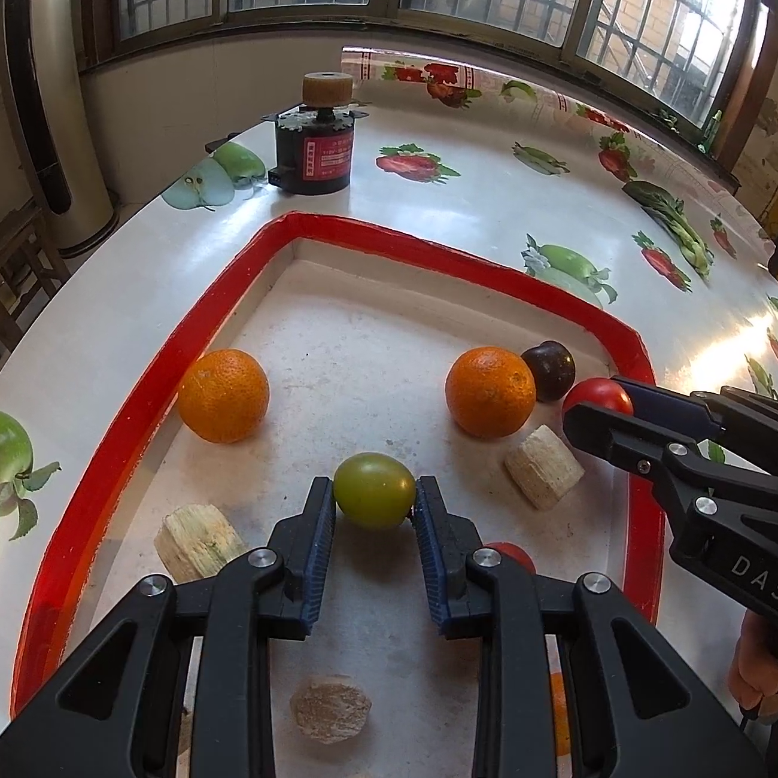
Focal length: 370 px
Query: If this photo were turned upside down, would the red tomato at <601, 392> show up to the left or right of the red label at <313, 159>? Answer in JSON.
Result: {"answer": "left"}
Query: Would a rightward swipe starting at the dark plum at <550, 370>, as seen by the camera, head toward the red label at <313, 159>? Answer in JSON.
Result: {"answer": "no"}
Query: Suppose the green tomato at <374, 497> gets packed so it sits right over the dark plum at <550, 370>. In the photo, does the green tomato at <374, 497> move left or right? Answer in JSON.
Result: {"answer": "right"}
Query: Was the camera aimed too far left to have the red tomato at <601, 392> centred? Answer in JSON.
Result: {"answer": "yes"}
